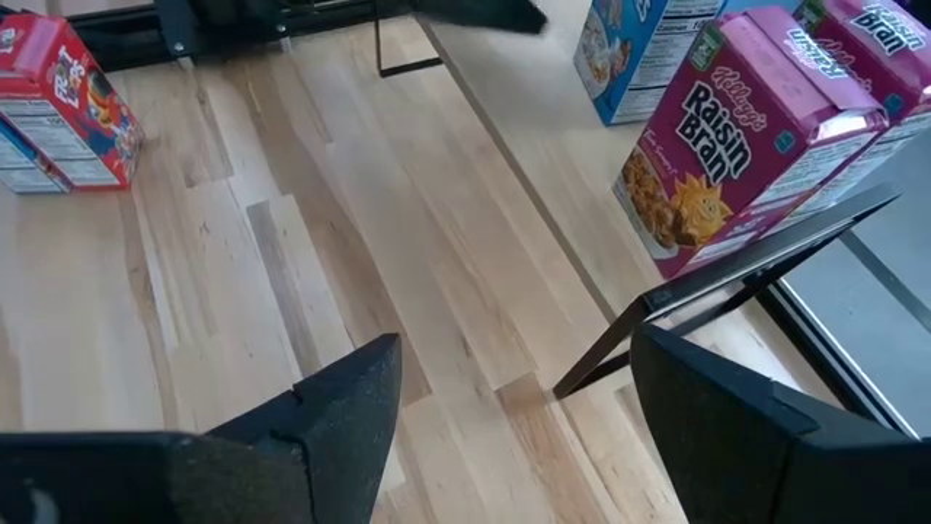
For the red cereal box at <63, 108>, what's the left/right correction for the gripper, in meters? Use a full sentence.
The left/right displacement of the red cereal box at <63, 108> relative to the tool tip is 0.322 m left.
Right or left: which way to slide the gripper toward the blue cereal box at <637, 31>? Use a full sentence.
To grasp the blue cereal box at <637, 31>, the jaws have to slide right.
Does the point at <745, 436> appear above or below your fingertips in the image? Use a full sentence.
In the image, the point at <745, 436> is below the fingertips.
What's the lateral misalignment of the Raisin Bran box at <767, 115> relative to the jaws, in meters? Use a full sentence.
Compared with the fingertips, the Raisin Bran box at <767, 115> sits off to the side by 0.104 m right.
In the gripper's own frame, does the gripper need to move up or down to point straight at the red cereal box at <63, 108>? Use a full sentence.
To aim directly at the red cereal box at <63, 108>, the end effector must shift, in its own frame, up.
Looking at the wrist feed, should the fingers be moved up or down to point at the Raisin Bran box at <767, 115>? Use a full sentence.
In the gripper's camera frame, the direction toward the Raisin Bran box at <767, 115> is up.
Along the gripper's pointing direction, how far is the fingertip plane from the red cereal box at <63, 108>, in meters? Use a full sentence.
In the pointing direction, the distance still to close between the jaws and the red cereal box at <63, 108> is 0.273 m.
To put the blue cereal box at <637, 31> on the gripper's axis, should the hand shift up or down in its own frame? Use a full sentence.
To aim directly at the blue cereal box at <637, 31>, the end effector must shift, in its own frame, up.
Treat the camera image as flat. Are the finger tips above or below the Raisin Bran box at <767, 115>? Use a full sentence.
In the camera image, the finger tips are below the Raisin Bran box at <767, 115>.
